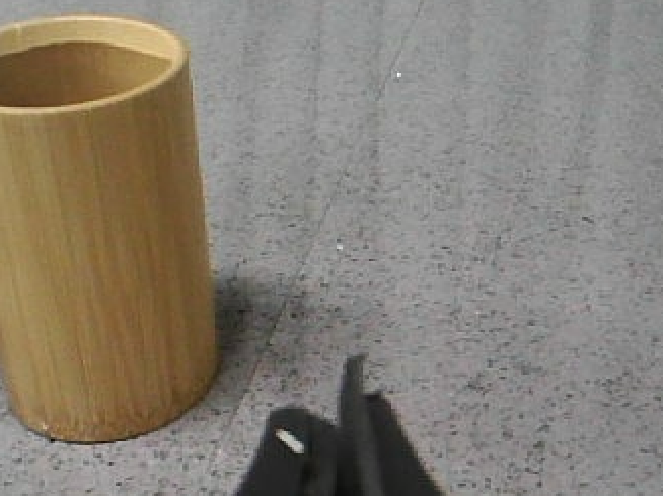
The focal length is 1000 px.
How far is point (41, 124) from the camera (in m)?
0.29
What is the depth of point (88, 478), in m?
0.34
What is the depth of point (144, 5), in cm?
75.9
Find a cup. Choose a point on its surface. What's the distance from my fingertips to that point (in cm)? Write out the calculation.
Where the fingertips would meet: pixel (339, 481), depth: about 11.7 cm
Cup: pixel (65, 110), depth: about 29.2 cm
Ahead = object depth - fingertip depth = 29.2 - 11.7 = 17.5 cm
Right of the fingertips: about -7.5 cm
Down from the fingertips: about -6.0 cm
Total distance = sqrt(ahead^2 + right^2 + down^2) = sqrt(17.5^2 + (-7.5)^2 + (-6.0)^2) = 20.0 cm
